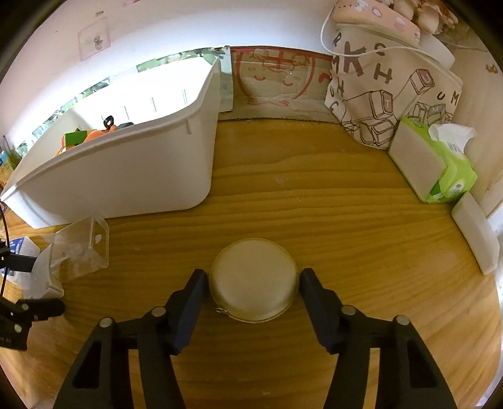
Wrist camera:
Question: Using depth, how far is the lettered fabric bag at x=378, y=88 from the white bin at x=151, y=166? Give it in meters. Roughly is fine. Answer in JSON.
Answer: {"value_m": 0.24}

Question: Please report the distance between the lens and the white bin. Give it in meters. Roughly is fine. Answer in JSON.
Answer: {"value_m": 0.10}

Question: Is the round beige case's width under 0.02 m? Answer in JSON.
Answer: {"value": false}

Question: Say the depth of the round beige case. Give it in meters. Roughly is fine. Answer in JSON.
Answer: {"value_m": 0.11}

